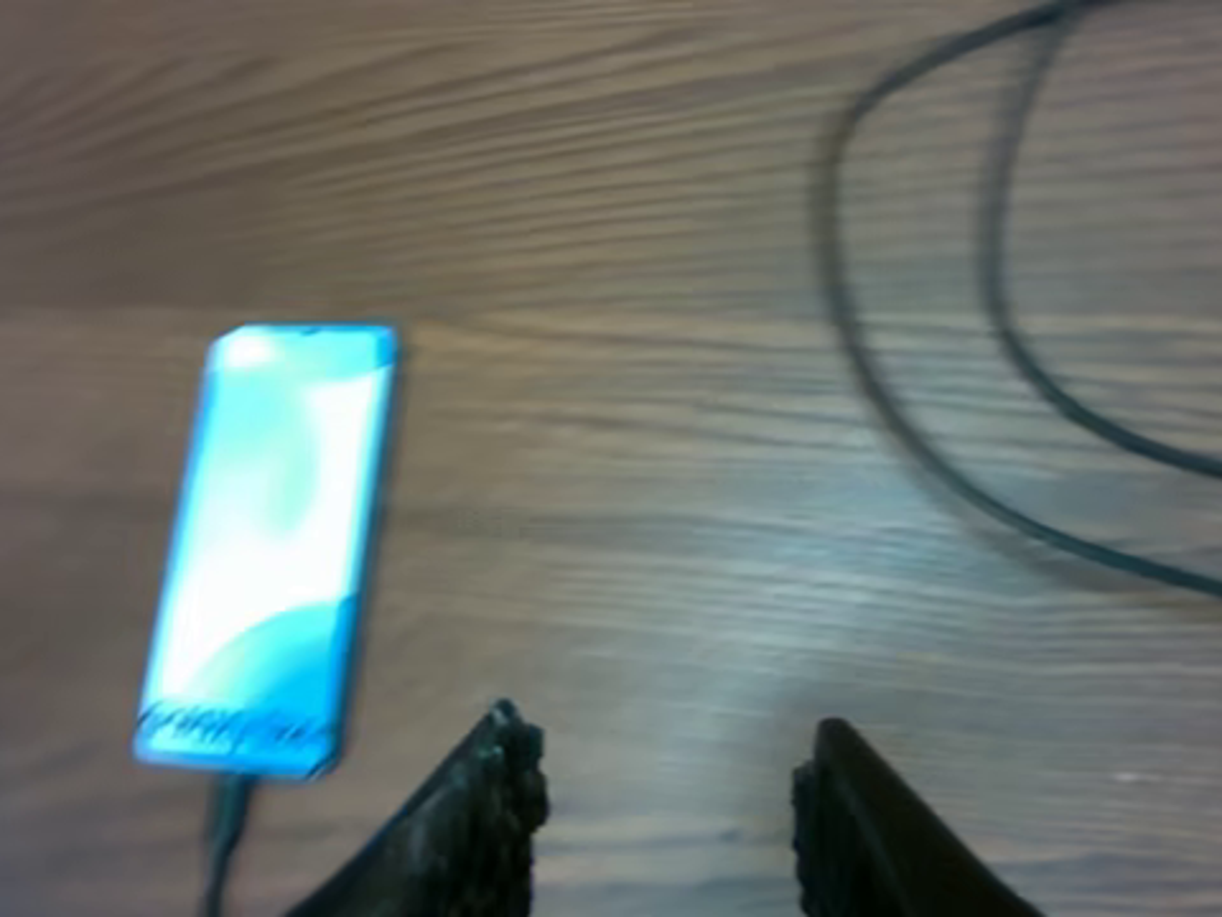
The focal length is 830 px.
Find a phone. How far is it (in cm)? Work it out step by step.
Location: (243, 704)
Opposite edges: (233, 769), (299, 323)
Span in pixels = √((299 - 233)² + (769 - 323)²) = 451 px
Actual span ≈ 15.7 cm
Distance = focal length · actual span / span in pixels = 830 · 15.7 / 451 = 28.9 cm
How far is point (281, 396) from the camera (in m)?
0.301
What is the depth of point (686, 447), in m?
0.280
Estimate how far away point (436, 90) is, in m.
0.334
